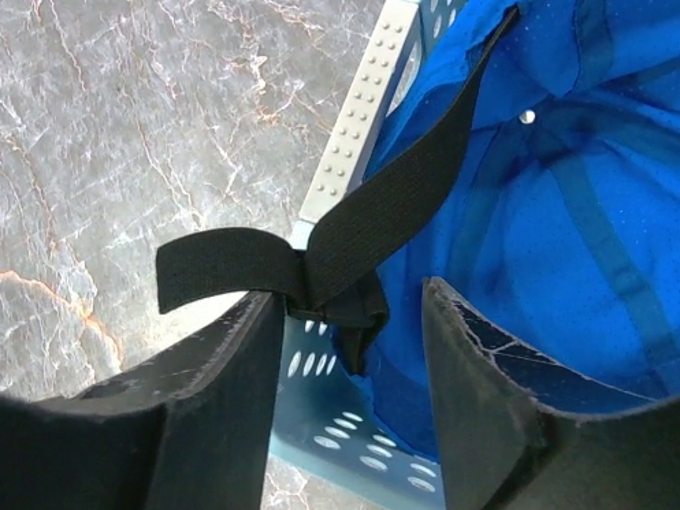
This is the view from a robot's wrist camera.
> Tell me how far into the scene the surface at 330,278 sits, measured from the camera. Report lengths in cm.
14.0
> Tell me which of the surface at 252,2 and the surface at 485,460 is more distant from the lens.
surface at 252,2
> Please tell me the depth of the surface at 296,358 as seen from the camera. Report lengths in cm.
17.3
> Estimate depth: the surface at 353,218. Report lengths in cm.
13.4
> What's the camera's distance to the surface at 32,291? Report lengths in cm.
26.6
> What depth would a depth sensor at the camera report for the surface at 192,466? Report lengths in cm.
7.0
> In the actual world, the surface at 353,218 is how far from the surface at 192,466? Report lengths in cm.
7.7
